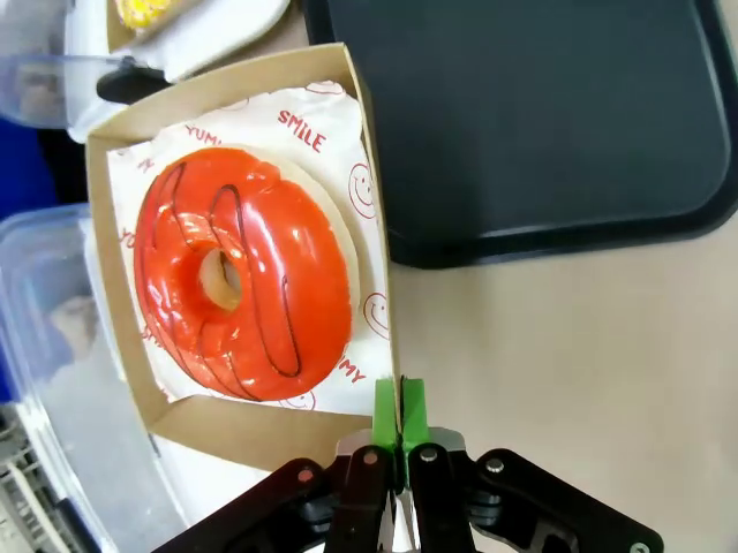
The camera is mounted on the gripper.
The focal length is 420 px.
<question>How far would I have to move to get from the point at <541, 29> to the point at <700, 205> in a straight line (cm)? Answer in a sentence.</question>
<answer>The segment joining the point at <541, 29> and the point at <700, 205> has a length of 14.4 cm.</answer>
<question>How far would I have to move to get from the shallow brown cardboard box at <232, 427> to the point at <693, 353> in a straight line (cm)? Answer in a sentence.</question>
<answer>The segment joining the shallow brown cardboard box at <232, 427> and the point at <693, 353> has a length of 28.2 cm.</answer>
<question>How far would I have to move to get from the point at <288, 126> to the point at <436, 441> in a straight line (cm)? Answer in a sentence.</question>
<answer>The segment joining the point at <288, 126> and the point at <436, 441> has a length of 11.7 cm.</answer>
<question>How far would I have to move to get from the point at <208, 286> to the point at <183, 181> in a straight line (cm)? Answer in a sentence.</question>
<answer>The segment joining the point at <208, 286> and the point at <183, 181> has a length of 4.2 cm.</answer>
<question>Estimate how far from the lens the point at <700, 205> is. Report lengths in cm. Answer in a sentence.</question>
<answer>The point at <700, 205> appears at a camera distance of 19.5 cm.</answer>
<question>How far is the shallow brown cardboard box at <232, 427> from me, looking through this camera (cm)? Answer in a sentence.</question>
<answer>Looking through the camera, the shallow brown cardboard box at <232, 427> is about 18.6 cm away.</answer>
<question>How far does the camera sit from the point at <208, 286> (cm)? Answer in a sentence.</question>
<answer>The depth of the point at <208, 286> is 15.3 cm.</answer>
<question>i need the depth for the point at <436, 441>
Report lengths in cm. Answer in a sentence.</question>
<answer>The distance between the camera and the point at <436, 441> comes out to 11.0 cm.</answer>
